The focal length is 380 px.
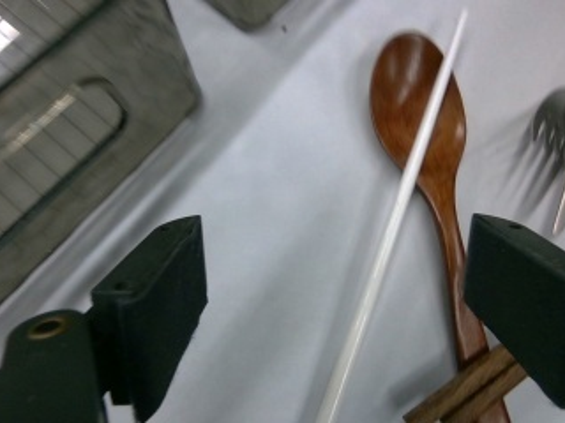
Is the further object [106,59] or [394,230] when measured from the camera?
[394,230]

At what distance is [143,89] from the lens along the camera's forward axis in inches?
5.41

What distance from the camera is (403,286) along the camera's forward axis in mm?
160

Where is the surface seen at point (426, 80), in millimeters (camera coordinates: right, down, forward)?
(61, -56, 159)

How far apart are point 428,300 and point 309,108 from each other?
10.1cm

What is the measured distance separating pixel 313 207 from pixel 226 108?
0.201 feet

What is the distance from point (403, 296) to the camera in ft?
0.52

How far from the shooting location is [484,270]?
86mm

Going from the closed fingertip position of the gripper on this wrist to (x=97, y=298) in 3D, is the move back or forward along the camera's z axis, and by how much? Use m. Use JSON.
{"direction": "back", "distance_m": 0.047}

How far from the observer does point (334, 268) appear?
162 mm

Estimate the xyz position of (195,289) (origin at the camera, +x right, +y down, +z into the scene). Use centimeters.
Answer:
(-2.0, 1.8, 9.1)

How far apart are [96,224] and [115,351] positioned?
0.12 meters

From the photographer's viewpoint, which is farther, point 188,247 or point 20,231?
point 20,231

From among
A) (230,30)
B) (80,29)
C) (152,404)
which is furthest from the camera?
(230,30)

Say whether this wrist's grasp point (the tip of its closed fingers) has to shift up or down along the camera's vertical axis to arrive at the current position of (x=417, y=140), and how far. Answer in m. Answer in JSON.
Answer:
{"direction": "up", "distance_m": 0.038}

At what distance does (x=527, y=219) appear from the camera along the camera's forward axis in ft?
0.54

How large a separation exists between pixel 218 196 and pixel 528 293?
126 millimetres

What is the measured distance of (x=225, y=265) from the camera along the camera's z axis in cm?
16.4

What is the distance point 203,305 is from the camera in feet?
0.32

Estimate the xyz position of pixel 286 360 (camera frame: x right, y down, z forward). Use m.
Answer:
(0.002, 0.060, 0.155)

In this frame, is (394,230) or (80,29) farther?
(394,230)

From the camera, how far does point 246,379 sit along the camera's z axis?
0.503 feet

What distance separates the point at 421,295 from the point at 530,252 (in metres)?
0.09

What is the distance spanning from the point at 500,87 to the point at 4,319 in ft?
0.79

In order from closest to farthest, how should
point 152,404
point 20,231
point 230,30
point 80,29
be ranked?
1. point 152,404
2. point 80,29
3. point 20,231
4. point 230,30

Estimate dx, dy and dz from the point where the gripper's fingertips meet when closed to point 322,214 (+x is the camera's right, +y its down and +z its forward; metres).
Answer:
(0.001, -0.006, 0.055)

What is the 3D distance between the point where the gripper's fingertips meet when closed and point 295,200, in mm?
58
